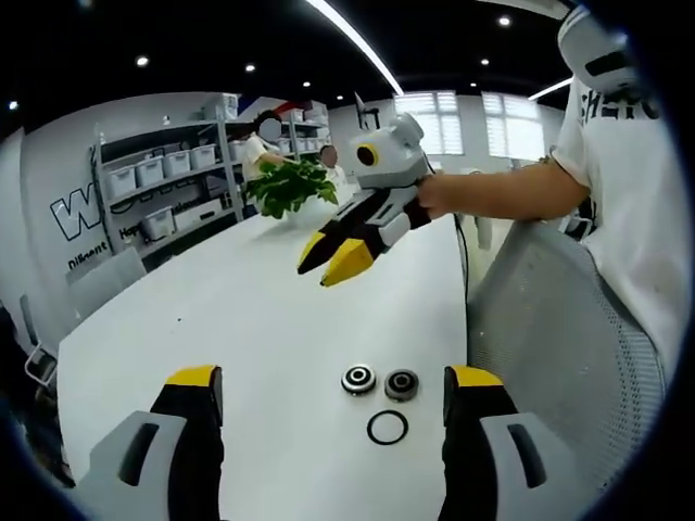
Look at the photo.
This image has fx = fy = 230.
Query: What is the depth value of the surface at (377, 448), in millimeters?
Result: The depth is 183 millimeters.
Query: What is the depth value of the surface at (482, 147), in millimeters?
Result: The depth is 4301 millimeters.
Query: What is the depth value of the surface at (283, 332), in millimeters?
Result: The depth is 378 millimeters.
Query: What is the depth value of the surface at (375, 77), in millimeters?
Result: The depth is 3777 millimeters.
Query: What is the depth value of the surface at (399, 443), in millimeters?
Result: The depth is 184 millimeters.
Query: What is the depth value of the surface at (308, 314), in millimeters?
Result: The depth is 417 millimeters.
